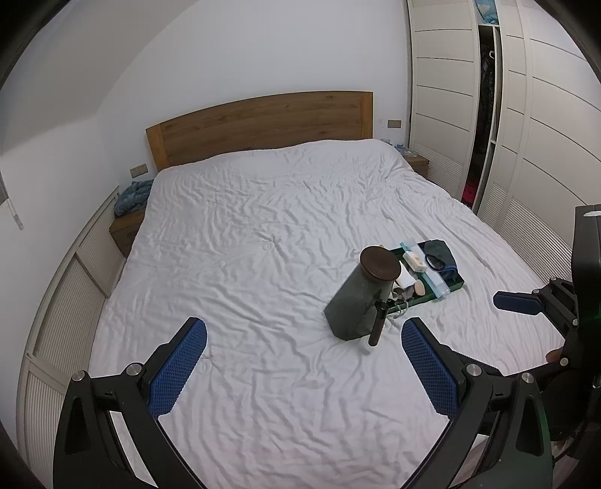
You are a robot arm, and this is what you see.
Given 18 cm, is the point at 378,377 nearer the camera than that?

No

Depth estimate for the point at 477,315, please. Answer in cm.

The camera is 52.4 cm from the point at 477,315.

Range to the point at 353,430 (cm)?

Around 36.9 cm.

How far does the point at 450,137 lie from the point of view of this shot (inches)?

Its depth is about 56.1 in.

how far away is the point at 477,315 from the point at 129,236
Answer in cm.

Around 207.9 cm.

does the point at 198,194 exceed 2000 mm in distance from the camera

No

